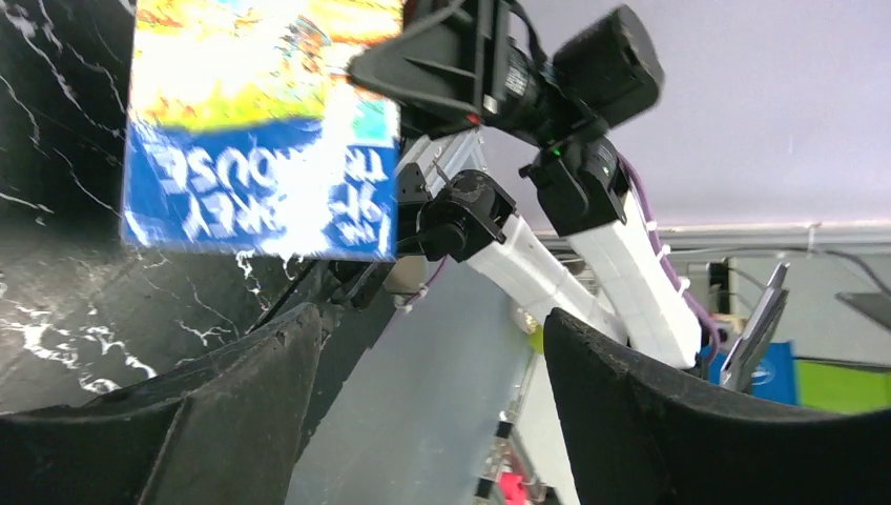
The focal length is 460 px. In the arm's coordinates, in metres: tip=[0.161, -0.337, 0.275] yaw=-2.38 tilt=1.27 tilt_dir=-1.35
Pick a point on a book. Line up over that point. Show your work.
Book: at (261, 160)
Where the gripper would land: (85, 301)
Gap right in the image ~ 0.011 m
Gap up in the image ~ 0.070 m
Image right, in the arm's axes = (cos(yaw), sin(yaw)) = (cos(-2.38), sin(-2.38)) = (-0.724, -0.690)
Image up, in the arm's axes = (-sin(yaw), cos(yaw)) = (0.690, -0.724)
Move = gap right * image right + gap up * image up = 0.011 * (-0.724, -0.690) + 0.070 * (0.690, -0.724) = (0.040, -0.058) m
Goal = tip + move = (0.161, -0.337) + (0.040, -0.058) = (0.201, -0.395) m
Length of the move = sqrt(0.040**2 + (-0.058)**2) = 0.070 m
Lined up to begin with (within 0.02 m)? 0.070 >= 0.02, so no
